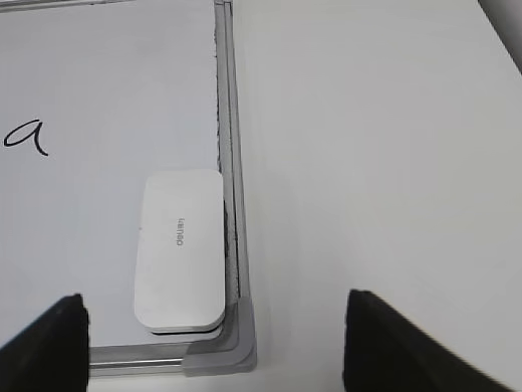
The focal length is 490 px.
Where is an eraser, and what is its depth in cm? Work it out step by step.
Pixel: (181, 246)
Endpoints: (138, 251), (223, 251)
Size in the image = 223 - 138 = 85 px
Physical size ≈ 6.1 cm
Depth = focal length · physical size / size in the image = 490 · 6.1 / 85 = 35.2 cm
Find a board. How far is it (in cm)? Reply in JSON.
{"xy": [96, 221], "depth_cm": 39.8}
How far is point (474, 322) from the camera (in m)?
0.330
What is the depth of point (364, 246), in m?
0.370
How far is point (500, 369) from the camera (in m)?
0.310
